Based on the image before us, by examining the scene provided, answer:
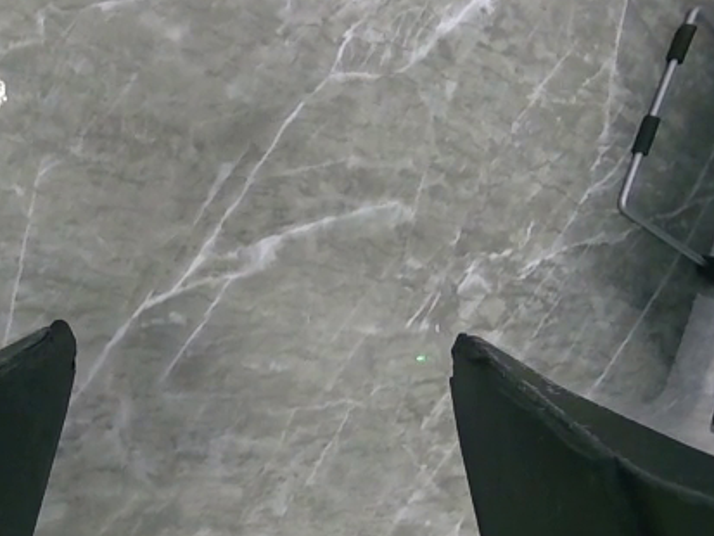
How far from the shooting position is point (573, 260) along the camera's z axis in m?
0.455

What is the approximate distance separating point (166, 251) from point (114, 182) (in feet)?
0.129

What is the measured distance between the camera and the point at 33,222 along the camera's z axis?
0.899 ft

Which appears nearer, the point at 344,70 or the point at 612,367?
the point at 344,70

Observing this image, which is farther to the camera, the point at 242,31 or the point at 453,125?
the point at 453,125

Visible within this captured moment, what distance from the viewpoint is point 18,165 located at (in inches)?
10.57

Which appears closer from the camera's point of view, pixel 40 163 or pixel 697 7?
pixel 40 163

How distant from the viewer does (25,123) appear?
268 mm

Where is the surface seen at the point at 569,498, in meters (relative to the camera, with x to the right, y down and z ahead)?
(0.027, 0.029, 0.089)

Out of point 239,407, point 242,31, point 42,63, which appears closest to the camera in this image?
point 42,63

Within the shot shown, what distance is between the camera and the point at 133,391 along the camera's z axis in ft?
1.007

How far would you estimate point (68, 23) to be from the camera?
27.2 cm

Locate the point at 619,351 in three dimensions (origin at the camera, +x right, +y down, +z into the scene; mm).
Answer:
(183, 59, 493)

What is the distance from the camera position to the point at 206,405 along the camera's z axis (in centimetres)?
32.8

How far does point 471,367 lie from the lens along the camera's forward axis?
13.6 cm

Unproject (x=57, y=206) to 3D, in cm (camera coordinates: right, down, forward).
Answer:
(-12.8, -2.6, 27.9)

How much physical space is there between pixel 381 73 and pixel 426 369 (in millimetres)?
168

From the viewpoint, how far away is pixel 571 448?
9.0 cm

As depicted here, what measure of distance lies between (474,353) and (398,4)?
0.895 feet

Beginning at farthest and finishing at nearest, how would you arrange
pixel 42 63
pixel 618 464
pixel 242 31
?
pixel 242 31, pixel 42 63, pixel 618 464

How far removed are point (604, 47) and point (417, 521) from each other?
31.8 cm

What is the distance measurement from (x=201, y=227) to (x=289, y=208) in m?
0.047

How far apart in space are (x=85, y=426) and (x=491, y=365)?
233 millimetres
